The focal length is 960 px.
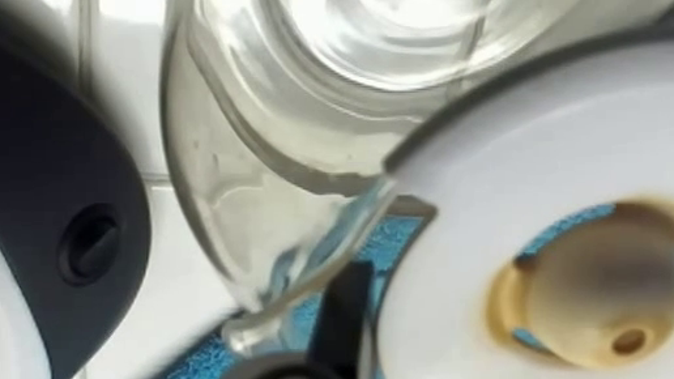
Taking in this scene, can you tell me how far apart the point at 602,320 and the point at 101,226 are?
155 millimetres

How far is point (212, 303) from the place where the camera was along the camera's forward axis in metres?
0.336

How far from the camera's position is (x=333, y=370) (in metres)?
0.127

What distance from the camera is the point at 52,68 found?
10.71 inches

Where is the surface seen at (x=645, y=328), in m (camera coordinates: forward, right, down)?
(0.166, 0.055, 0.025)

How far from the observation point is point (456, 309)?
0.163 m

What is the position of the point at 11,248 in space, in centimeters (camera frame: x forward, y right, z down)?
(25.0, -8.1, 1.5)

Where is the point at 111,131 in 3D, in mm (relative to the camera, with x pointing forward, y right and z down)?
(276, -62, -16)

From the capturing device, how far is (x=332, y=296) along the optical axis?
14.4 cm

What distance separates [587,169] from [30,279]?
0.163 metres

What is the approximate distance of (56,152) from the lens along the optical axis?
257 mm

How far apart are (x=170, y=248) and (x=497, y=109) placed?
0.197m

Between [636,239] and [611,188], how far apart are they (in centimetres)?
1.4

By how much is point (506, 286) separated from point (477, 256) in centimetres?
1.2

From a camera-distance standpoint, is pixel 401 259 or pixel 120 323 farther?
pixel 120 323

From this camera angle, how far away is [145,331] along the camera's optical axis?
1.115 ft

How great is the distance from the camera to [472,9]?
10.79 inches

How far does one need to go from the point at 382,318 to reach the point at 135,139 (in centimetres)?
15.1

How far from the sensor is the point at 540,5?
0.899 feet
